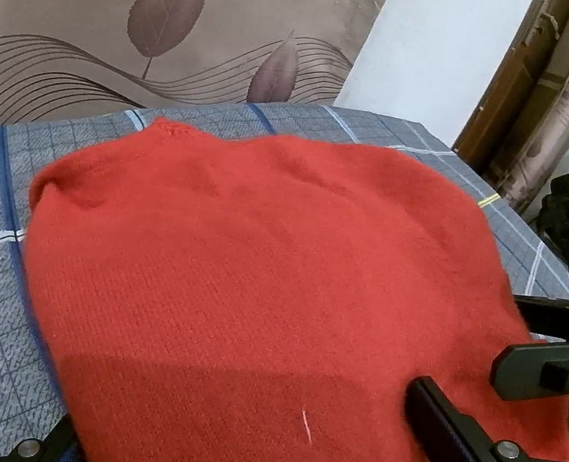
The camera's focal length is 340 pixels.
The distance from the camera to the spot at pixel (x=464, y=25) is 43 cm.
The segment joining the spot at pixel (x=285, y=132) and the spot at pixel (x=26, y=319) has a length of 25 cm.
The vector from the spot at pixel (x=74, y=324) to the spot at pixel (x=373, y=4) has a length of 39 cm.
The spot at pixel (x=74, y=324) lies at roughly 8 cm from the camera.
The distance of the spot at pixel (x=252, y=64) from the spot at pixel (x=464, y=25) is about 41 cm.
The camera sees the spot at pixel (x=285, y=132) at a depth of 29 cm.
Between the spot at pixel (x=252, y=64) and the spot at pixel (x=26, y=319), the more distant from the lens is the spot at pixel (x=252, y=64).
The camera is separated from the spot at pixel (x=373, y=4) by 30 cm.
